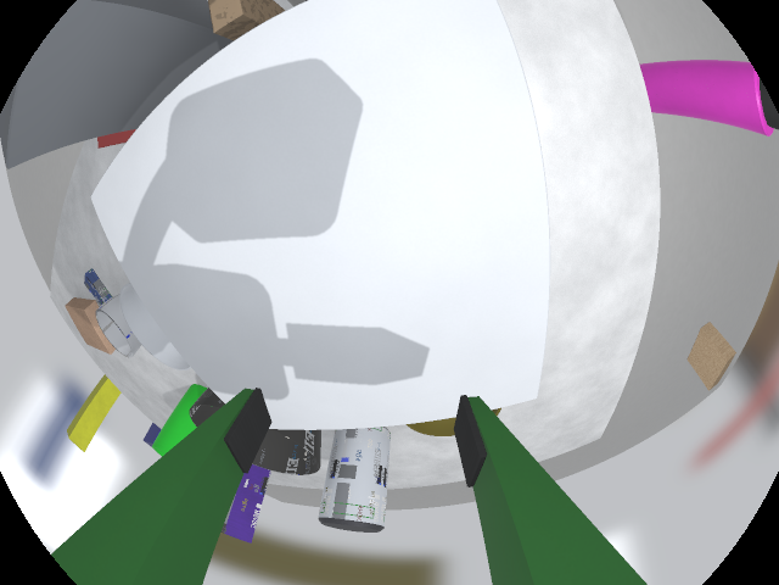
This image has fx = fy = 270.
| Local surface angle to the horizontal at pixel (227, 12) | 1° |
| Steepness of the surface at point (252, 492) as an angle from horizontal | 90° |
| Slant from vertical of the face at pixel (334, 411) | 90° |
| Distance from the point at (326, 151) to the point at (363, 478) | 262 mm |
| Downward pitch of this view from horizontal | 57° |
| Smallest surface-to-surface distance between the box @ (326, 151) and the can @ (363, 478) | 111 mm |
